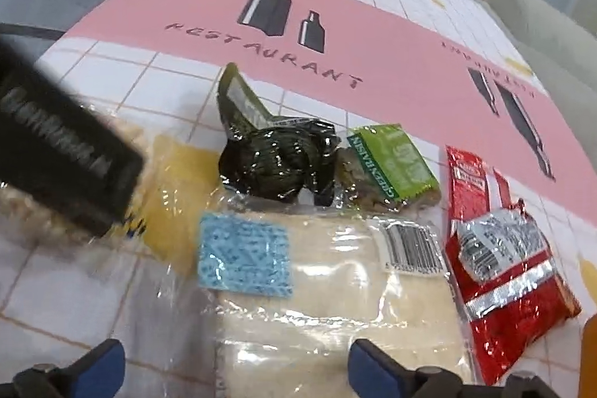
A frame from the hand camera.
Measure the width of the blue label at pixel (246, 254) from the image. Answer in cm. 3.6 cm
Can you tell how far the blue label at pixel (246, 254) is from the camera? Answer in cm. 16.6 cm
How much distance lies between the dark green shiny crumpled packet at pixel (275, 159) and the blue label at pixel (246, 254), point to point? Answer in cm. 6.2 cm
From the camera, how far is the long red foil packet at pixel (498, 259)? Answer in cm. 19.7 cm
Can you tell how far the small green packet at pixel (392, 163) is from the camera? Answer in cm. 23.2 cm
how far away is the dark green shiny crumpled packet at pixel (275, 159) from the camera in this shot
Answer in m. 0.207 m
